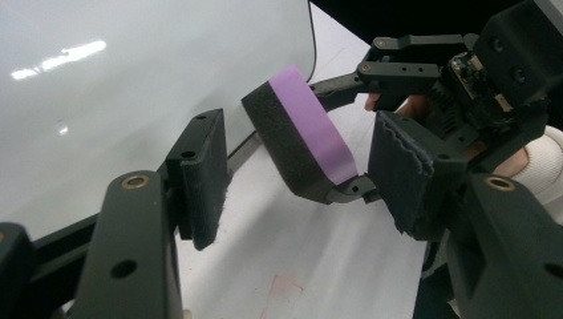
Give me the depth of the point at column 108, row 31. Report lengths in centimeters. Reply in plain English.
About 13.4 cm from the camera.

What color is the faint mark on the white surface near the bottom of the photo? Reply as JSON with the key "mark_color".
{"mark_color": "red"}

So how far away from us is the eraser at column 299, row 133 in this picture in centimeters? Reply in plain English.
Close to 12.0 cm.

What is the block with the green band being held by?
The band is purple, not green, and a black gripper is holding the block.

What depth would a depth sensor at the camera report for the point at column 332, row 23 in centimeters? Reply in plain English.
It's about 45.9 cm away.

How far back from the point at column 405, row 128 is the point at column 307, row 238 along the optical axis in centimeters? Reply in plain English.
Looks like 14.7 cm.

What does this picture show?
A black gripper is open in the foreground while another black gripper, near a person's hand, holds a purple and dark grey block over a white surface.

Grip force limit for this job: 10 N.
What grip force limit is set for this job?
10 N

